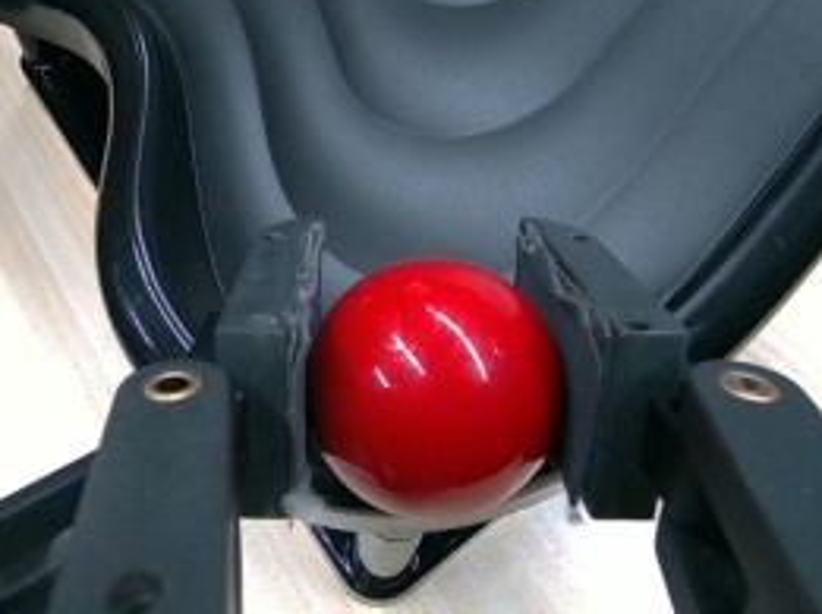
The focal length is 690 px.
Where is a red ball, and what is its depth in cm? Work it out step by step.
Location: (436, 379)
Edge pixels: (434, 259), (434, 521)
Size in the image = 521 - 259 = 262 px
Physical size ~ 3.3 cm
Depth = focal length * physical size / size in the image = 690 * 3.3 / 262 = 8.7 cm
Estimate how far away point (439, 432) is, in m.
0.081
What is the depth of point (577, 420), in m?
0.084
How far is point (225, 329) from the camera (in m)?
0.075
